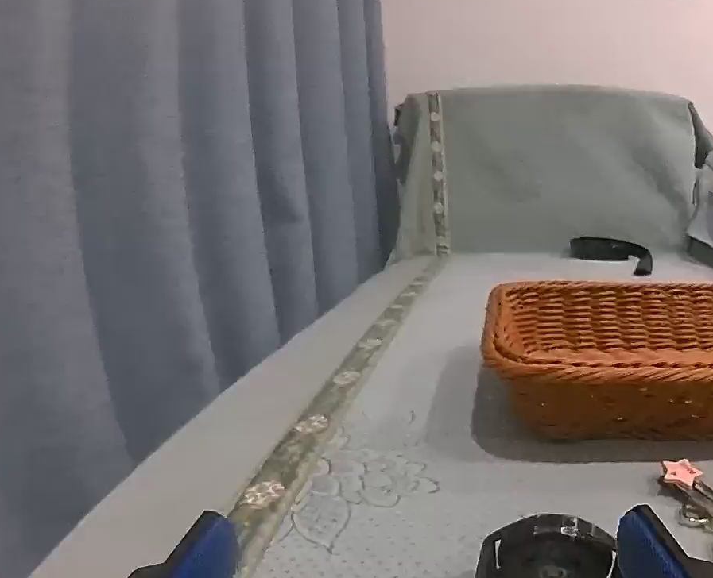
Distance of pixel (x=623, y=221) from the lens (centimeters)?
Maybe 106.4 cm.
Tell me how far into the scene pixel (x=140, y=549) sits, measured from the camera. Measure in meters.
I'd say 0.230 m.
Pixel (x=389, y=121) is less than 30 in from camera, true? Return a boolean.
false
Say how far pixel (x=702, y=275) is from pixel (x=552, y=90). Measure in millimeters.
My estimate is 628 mm.
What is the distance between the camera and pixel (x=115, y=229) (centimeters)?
Approximately 45.6 cm.
